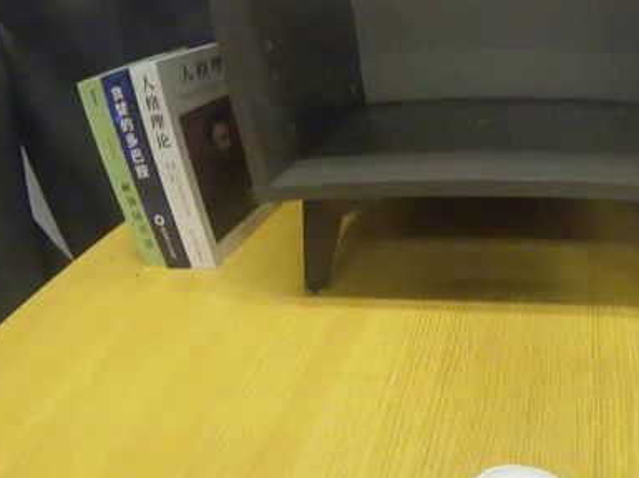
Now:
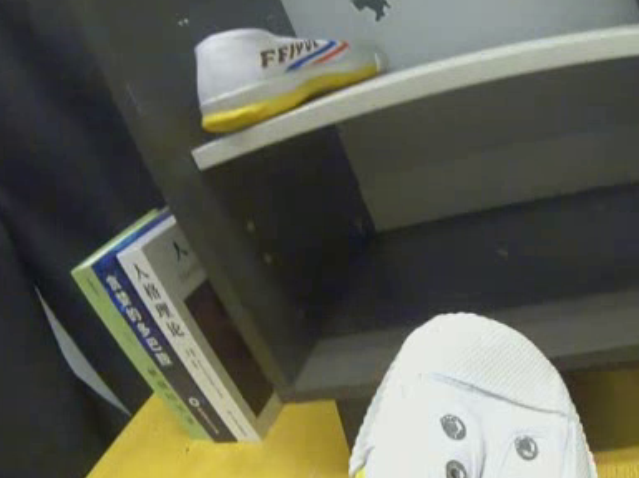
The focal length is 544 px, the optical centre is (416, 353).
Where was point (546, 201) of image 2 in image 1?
[529, 101]
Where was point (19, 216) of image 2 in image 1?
[21, 61]
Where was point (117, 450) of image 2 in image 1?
[61, 279]
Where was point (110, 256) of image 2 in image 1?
[122, 70]
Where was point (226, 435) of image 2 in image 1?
[181, 260]
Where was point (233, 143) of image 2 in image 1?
out of view
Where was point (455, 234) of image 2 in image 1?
[439, 111]
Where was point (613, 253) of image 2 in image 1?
[582, 135]
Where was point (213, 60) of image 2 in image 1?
out of view
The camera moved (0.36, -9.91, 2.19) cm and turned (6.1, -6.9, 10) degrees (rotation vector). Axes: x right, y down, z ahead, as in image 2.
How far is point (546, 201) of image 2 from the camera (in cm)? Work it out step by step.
Match in image 1: (529, 101)
Lens distortion: too large to triangulate
Depth ≈ 48.9 cm
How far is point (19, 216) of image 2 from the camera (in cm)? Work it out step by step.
Match in image 1: (21, 61)
Lens distortion: too large to triangulate
Depth ≈ 65.6 cm
